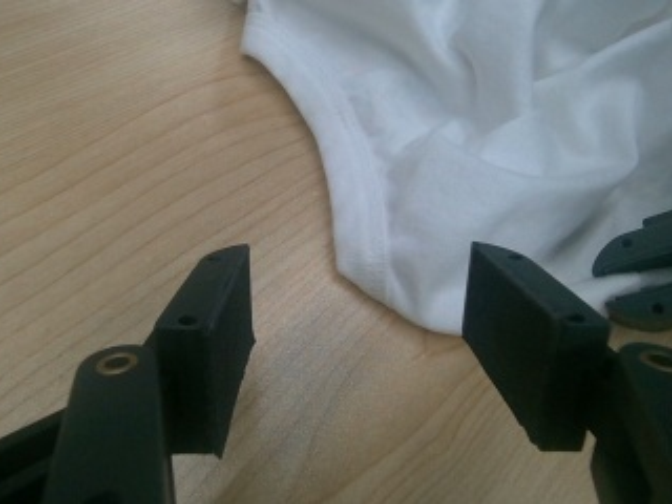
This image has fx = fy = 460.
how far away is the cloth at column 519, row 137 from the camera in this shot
About 6.7 in.
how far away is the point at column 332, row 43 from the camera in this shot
About 7.0 in.
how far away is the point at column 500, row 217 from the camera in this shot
About 4.8 in.
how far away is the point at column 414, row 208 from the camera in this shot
About 4.9 in.
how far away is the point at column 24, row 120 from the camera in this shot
About 6.1 in.
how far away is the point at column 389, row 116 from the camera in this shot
About 6.4 in.
